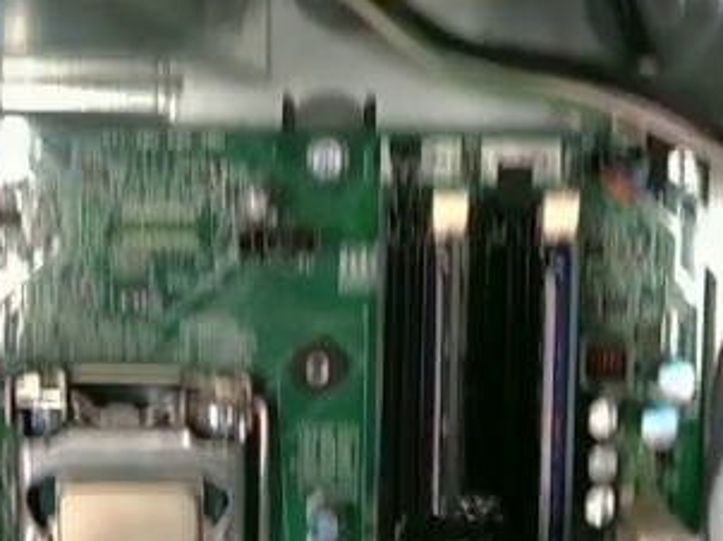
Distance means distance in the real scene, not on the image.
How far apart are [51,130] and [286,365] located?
0.07 metres

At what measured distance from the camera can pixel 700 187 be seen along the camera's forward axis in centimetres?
19.5

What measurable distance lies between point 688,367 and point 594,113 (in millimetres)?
55

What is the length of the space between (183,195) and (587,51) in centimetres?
9.1

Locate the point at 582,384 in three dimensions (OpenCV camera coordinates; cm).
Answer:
(4.5, 2.3, 19.3)

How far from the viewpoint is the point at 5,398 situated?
0.647 feet

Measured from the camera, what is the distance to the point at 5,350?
0.20 meters

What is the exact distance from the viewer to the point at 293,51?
201 mm

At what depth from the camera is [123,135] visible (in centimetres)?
19.4

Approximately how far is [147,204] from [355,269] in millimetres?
45

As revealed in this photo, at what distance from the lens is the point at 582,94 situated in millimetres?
188

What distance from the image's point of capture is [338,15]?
19.9cm

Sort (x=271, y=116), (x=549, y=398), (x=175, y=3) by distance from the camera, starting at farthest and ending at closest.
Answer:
1. (x=271, y=116)
2. (x=549, y=398)
3. (x=175, y=3)

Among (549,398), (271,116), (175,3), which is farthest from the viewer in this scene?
(271,116)

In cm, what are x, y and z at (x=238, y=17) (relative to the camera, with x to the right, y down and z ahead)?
(-2.1, -4.2, 15.6)

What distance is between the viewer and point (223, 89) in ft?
0.66

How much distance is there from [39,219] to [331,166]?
61 millimetres

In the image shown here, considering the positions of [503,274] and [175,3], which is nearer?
[175,3]

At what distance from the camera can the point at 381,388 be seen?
200 millimetres

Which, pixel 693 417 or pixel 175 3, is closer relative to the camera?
pixel 175 3

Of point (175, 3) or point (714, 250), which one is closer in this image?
point (175, 3)

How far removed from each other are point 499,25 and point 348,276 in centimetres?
6.3

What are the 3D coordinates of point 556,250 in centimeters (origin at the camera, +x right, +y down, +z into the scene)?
(3.7, -0.4, 17.9)
